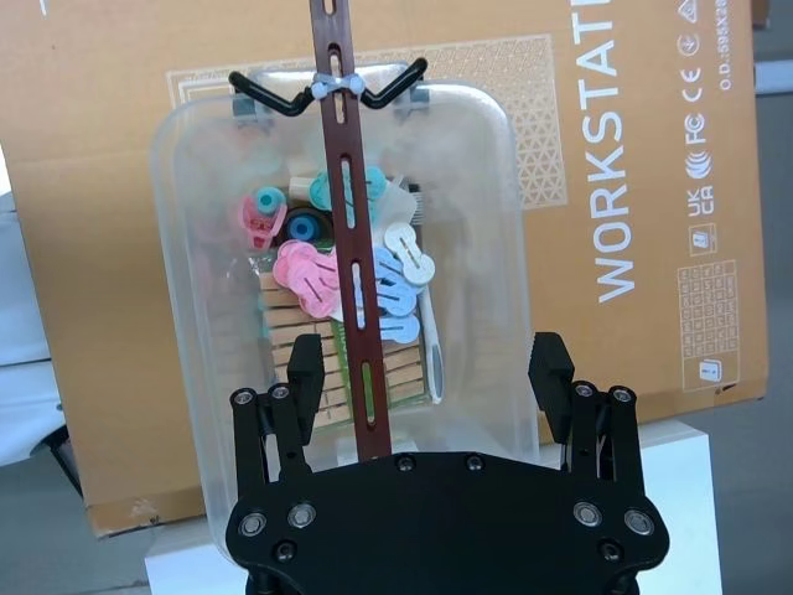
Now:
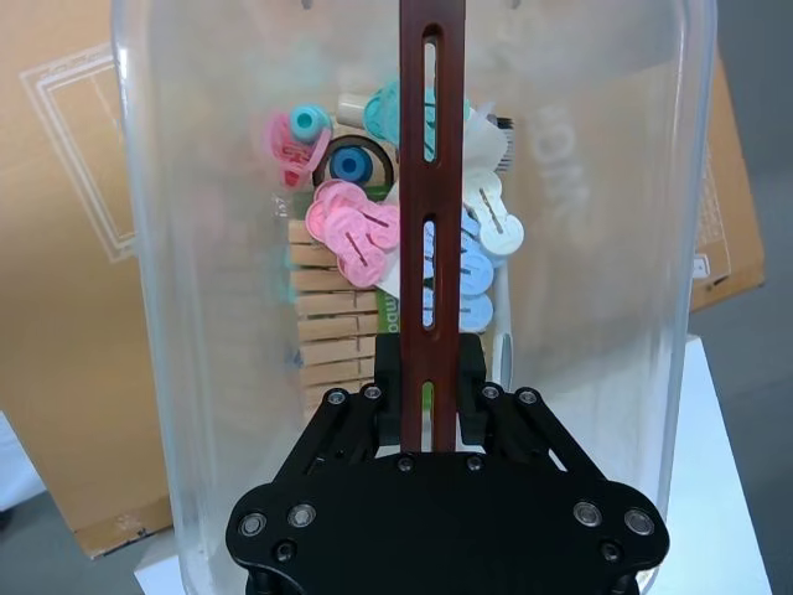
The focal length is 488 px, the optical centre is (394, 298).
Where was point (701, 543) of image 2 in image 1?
out of view
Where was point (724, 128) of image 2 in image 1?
[753, 256]
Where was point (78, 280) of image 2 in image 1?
[164, 264]
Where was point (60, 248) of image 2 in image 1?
[155, 231]
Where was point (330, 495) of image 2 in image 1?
on the gripper
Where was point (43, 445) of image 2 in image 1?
[85, 414]
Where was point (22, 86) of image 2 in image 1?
[166, 84]
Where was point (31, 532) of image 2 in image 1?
out of view
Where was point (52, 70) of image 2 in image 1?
[196, 75]
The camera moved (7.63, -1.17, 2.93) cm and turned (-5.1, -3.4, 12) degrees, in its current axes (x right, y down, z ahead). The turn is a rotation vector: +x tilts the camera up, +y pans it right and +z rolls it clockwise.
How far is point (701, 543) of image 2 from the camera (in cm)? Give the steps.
In image 1: out of view, so can't triangulate
Depth by eye ≈ 43.7 cm
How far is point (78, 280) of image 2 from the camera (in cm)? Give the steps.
In image 1: (164, 264)
Lens distortion: small
Corrected for the turn = (164, 264) rotated by (5.1, 3.4, -12) degrees = (191, 267)
Shift in x = 191 - 78 = 113 px
Pixels from centre = 191 - 394 = -203 px
Depth = (focal length · move right - pixels from centre · move ahead) / shift = (488 · 7.63 - (-203) · 2.93) / 113 = (3723.44 - (-594.79)) / 113 = 4318.23 / 113 = 38.2 cm
